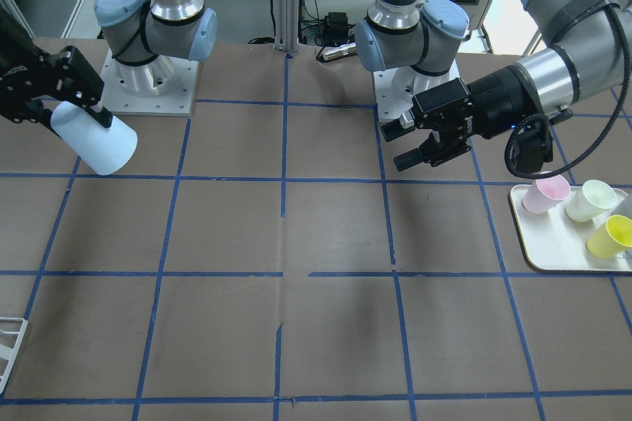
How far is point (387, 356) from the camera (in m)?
0.78
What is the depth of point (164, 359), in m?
0.76
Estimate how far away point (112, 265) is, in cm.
84.4
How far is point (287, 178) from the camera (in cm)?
97.3
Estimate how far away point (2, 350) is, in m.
0.72
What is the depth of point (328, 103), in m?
1.10
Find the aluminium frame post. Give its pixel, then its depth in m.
(287, 11), 1.091 m
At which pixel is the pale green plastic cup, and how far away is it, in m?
(594, 197), 0.932 m
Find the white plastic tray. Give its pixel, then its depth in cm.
(552, 241), 91.7 cm
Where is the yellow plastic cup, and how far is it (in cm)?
(612, 239), 85.0 cm
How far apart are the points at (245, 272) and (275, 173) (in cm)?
26.1
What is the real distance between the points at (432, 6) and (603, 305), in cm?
75.1
